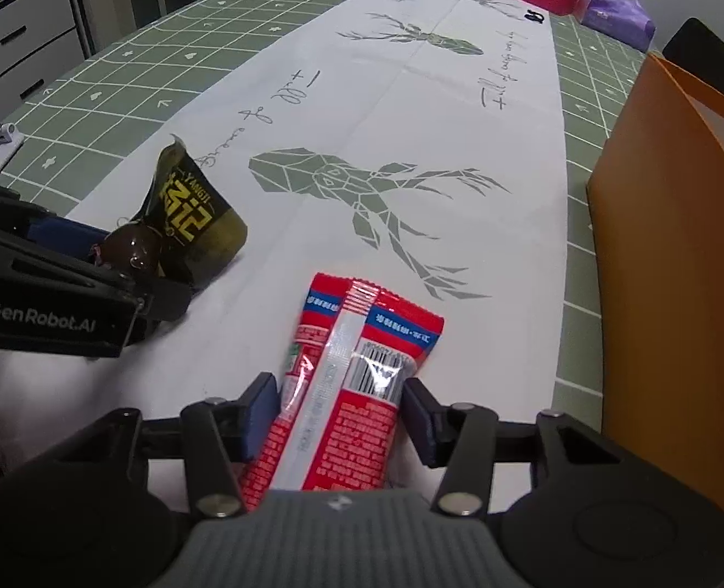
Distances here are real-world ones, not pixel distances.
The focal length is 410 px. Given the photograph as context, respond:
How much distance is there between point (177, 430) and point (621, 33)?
0.88m

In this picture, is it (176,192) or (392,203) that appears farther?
(392,203)

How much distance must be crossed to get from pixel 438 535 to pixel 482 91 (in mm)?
364

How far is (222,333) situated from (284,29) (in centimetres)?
37.9

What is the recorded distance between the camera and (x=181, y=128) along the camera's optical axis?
265 millimetres

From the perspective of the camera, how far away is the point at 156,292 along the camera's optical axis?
0.487 ft

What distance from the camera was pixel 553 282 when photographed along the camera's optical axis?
8.29 inches

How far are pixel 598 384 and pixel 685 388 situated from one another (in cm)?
6.7

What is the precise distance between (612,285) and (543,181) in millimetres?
98

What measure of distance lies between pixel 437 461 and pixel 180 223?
142 millimetres

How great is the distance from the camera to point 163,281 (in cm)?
15.2

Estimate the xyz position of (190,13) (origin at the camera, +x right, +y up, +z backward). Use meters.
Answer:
(-0.232, 0.389, -0.434)

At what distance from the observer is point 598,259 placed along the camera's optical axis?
0.22m

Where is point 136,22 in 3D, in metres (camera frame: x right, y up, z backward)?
(-1.035, 1.275, -1.396)

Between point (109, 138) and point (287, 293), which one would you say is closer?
point (287, 293)

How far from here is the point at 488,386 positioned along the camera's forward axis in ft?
0.57

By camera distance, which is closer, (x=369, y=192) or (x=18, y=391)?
(x=18, y=391)

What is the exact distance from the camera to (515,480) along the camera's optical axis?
0.15 metres

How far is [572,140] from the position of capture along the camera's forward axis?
0.984 feet

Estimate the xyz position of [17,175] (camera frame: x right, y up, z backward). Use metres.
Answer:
(-0.276, 0.095, -0.235)

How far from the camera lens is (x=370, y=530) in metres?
0.05

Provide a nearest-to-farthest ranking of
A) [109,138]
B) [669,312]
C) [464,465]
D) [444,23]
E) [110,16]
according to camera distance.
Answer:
[464,465], [669,312], [109,138], [444,23], [110,16]

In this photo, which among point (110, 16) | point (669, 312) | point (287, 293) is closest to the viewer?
point (669, 312)
